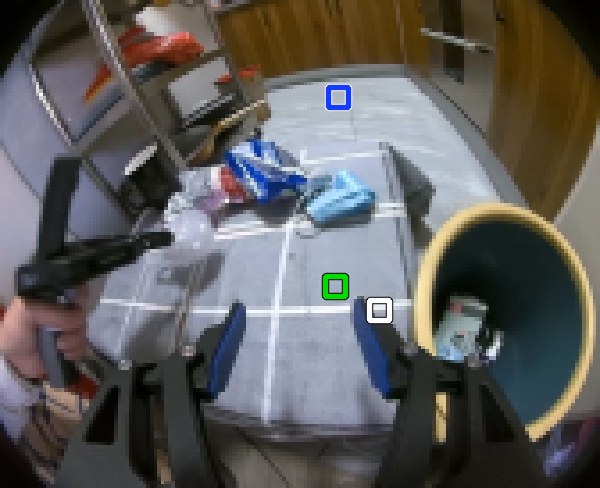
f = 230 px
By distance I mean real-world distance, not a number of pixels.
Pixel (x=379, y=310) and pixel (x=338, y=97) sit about 49.2 inches from each other.
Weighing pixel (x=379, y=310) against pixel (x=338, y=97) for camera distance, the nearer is pixel (x=379, y=310).
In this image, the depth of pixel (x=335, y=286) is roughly 9.1 inches.
